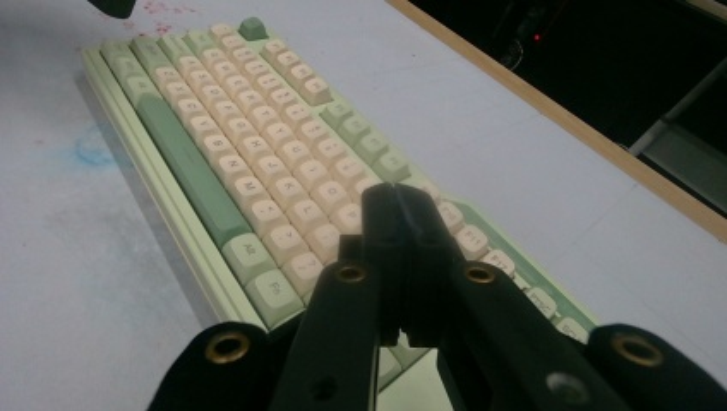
Query: width of the green space bar at (223, 220)?
Result: 1.7 cm.
